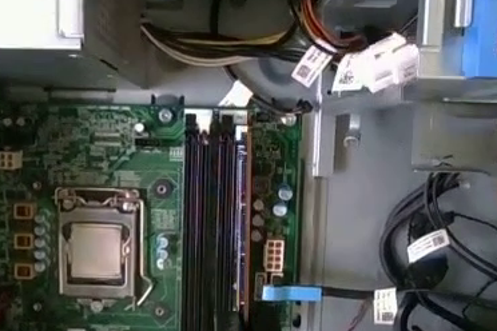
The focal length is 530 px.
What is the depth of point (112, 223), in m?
0.313
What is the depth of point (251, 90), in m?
0.316
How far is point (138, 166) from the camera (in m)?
0.314
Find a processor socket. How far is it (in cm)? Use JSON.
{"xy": [102, 219], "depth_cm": 31.3}
